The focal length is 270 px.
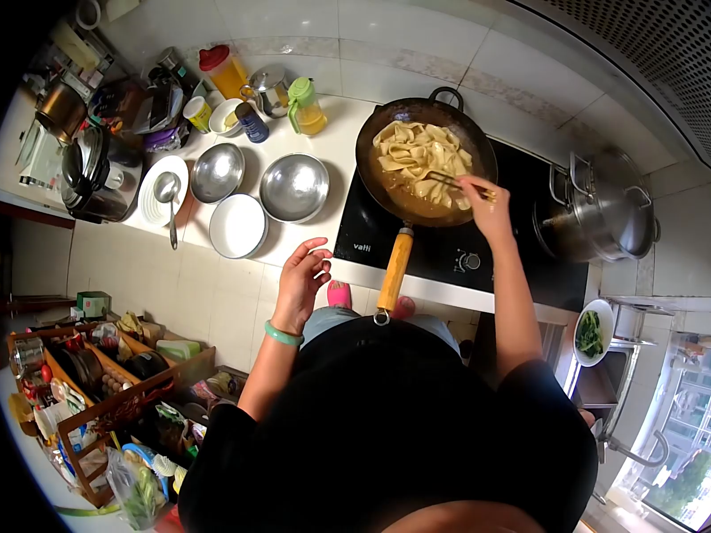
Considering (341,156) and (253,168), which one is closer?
(253,168)

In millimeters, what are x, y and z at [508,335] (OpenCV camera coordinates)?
(251, 118, 391)

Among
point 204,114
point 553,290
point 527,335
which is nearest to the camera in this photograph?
point 527,335

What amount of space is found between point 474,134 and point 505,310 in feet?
1.39

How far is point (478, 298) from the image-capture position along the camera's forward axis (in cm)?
63.8

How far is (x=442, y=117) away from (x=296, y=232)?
46.2 cm

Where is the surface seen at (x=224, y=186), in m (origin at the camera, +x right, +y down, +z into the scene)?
(-0.362, -0.213, 0.657)

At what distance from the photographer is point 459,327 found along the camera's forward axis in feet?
4.75

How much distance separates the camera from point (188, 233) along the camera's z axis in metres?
0.69

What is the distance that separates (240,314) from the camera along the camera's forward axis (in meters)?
1.44

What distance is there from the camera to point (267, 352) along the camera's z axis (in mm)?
385

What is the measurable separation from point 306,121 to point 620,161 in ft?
2.54

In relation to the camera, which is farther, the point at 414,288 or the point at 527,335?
the point at 414,288

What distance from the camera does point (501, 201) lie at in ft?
1.27

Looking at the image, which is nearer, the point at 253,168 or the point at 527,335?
the point at 527,335

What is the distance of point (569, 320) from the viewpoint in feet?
2.09

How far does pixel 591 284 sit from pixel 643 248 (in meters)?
0.30

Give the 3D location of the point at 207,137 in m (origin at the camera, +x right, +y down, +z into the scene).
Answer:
(-0.467, -0.388, 0.679)

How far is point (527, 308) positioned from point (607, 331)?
1.830 feet

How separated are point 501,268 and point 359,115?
0.57 metres

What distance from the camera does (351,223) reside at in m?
0.67

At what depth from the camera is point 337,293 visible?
1411 mm

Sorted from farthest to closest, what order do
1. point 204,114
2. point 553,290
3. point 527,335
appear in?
point 553,290 → point 204,114 → point 527,335
